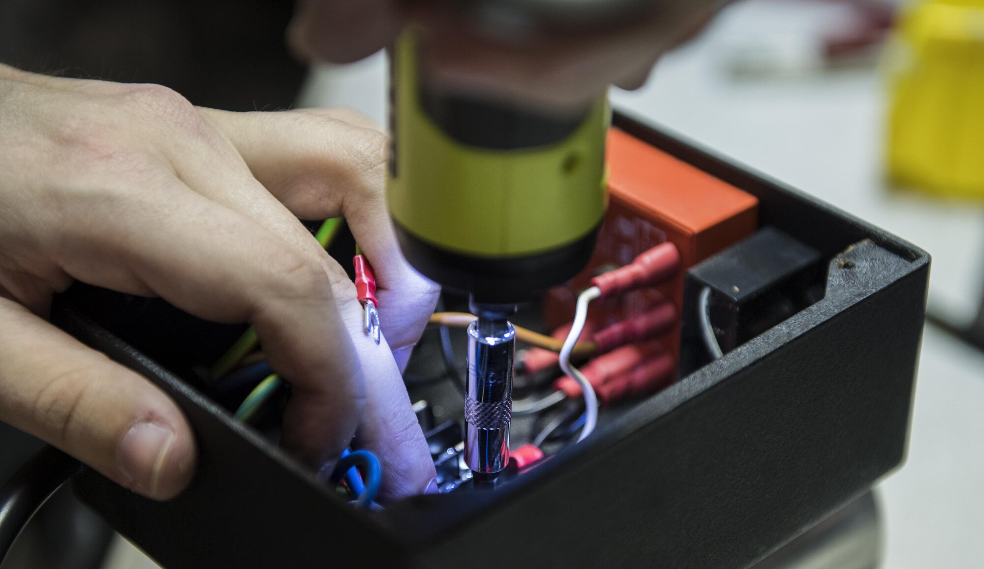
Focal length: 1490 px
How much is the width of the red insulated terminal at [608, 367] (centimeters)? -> 0.6 cm.
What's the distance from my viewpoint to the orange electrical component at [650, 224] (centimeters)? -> 38.5 cm.
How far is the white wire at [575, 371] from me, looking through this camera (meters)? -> 0.370 m.
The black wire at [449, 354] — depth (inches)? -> 15.3 in.
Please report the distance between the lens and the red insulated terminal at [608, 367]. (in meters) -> 0.385 m.
